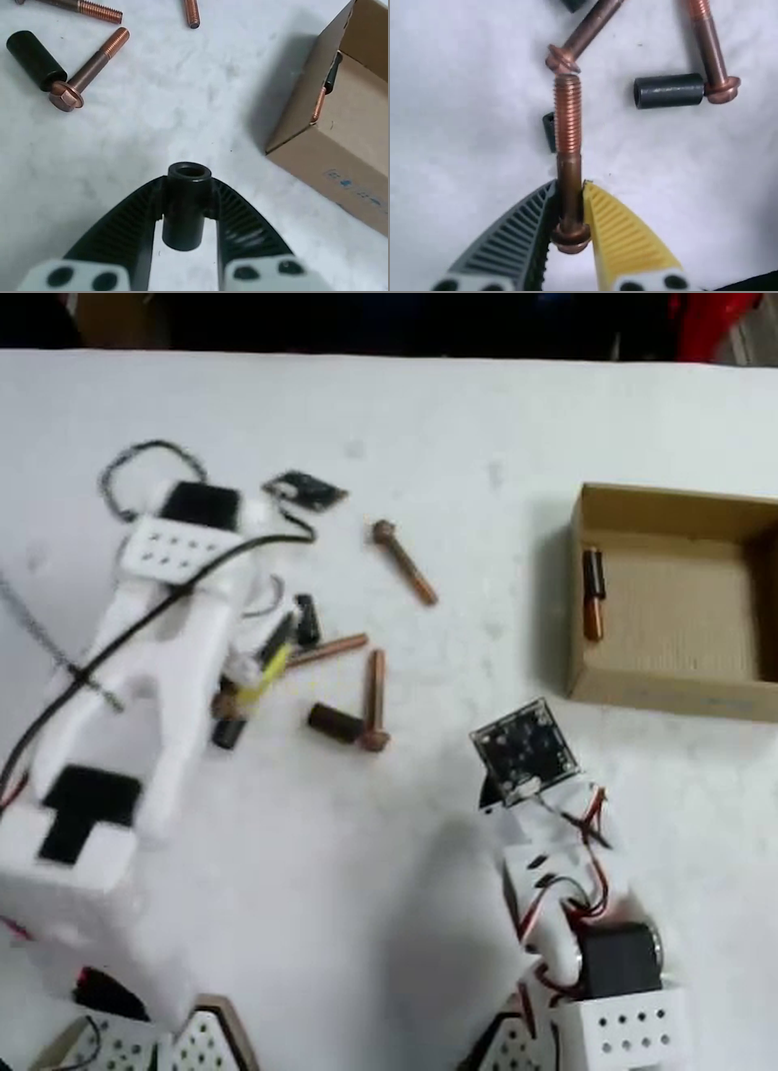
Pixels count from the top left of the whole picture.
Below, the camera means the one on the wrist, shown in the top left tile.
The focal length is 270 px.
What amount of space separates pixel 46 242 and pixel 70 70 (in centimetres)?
10.6

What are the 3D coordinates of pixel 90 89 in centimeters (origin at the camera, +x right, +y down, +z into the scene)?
(-7.1, -3.6, 17.7)

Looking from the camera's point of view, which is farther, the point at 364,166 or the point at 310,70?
the point at 310,70

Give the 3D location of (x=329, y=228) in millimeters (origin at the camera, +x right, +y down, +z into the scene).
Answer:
(87, 56, 186)

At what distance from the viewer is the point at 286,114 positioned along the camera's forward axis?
204 millimetres

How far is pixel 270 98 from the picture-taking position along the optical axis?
21.5 centimetres

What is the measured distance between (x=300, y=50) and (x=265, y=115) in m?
0.08

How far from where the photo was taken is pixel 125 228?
0.313 feet

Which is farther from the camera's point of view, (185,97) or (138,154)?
(185,97)

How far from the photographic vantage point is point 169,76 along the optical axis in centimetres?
19.7

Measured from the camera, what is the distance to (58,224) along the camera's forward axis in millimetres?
144

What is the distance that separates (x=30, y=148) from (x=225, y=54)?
15.3 centimetres

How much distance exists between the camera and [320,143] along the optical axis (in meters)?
0.15

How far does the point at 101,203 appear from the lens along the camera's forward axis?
0.15m

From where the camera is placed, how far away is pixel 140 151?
0.17 m

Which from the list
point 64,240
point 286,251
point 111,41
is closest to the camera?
point 286,251

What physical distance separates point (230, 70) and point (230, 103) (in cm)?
3.0
